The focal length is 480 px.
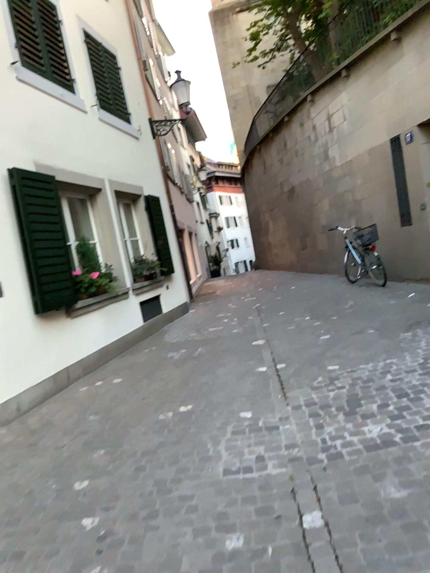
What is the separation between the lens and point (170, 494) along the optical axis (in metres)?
2.62

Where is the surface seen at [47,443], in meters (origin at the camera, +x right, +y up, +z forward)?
(-1.28, -1.25, 3.66)

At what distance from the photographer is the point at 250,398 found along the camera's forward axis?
400cm

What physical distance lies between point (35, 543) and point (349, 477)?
1.62 meters

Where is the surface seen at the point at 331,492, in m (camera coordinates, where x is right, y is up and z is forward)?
(0.59, -1.06, 2.39)

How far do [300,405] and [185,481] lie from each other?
4.03ft

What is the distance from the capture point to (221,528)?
7.36 feet

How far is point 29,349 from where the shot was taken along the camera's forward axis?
15.6ft

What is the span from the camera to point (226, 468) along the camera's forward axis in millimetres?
2846

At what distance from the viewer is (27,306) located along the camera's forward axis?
483 cm

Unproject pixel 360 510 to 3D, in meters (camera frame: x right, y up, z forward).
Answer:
(0.67, -1.06, 2.19)

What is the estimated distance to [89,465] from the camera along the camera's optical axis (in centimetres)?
315

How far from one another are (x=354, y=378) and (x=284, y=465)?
1.42 m

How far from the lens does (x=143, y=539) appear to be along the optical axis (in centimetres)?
224

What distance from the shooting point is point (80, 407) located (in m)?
4.38
